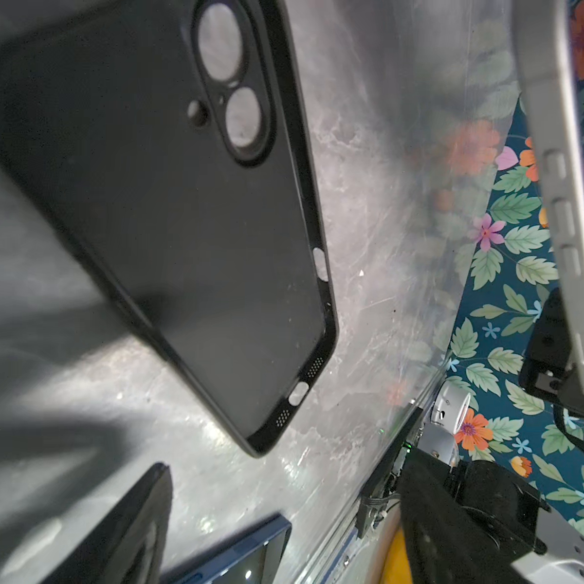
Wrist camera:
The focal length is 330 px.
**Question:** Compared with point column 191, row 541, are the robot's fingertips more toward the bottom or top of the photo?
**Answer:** top

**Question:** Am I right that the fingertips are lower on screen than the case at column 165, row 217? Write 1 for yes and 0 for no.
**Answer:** 1

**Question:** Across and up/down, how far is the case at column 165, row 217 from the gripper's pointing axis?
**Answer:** left by 3.2 centimetres / up by 6.6 centimetres

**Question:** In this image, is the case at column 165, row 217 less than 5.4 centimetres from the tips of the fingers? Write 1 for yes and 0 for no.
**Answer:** 0

